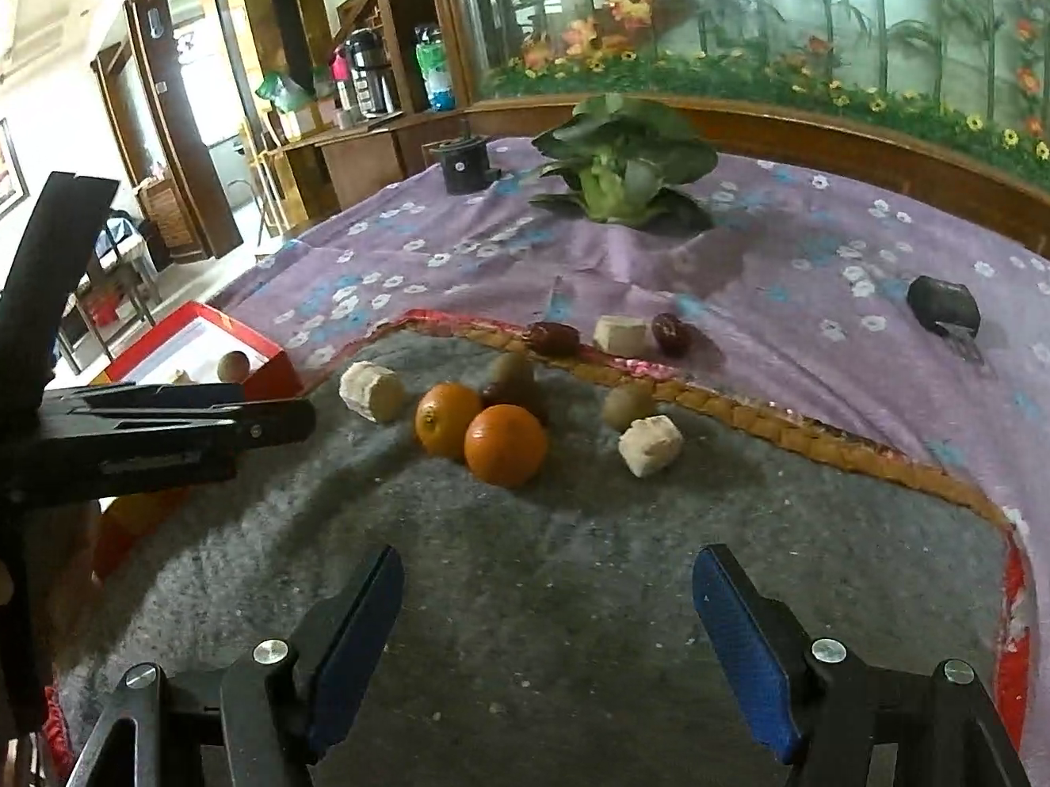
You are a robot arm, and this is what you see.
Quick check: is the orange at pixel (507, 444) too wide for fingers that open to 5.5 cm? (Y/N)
N.
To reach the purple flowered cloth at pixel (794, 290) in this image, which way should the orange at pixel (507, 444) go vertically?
Up.
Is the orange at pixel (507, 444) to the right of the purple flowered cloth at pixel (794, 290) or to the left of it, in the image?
Left.
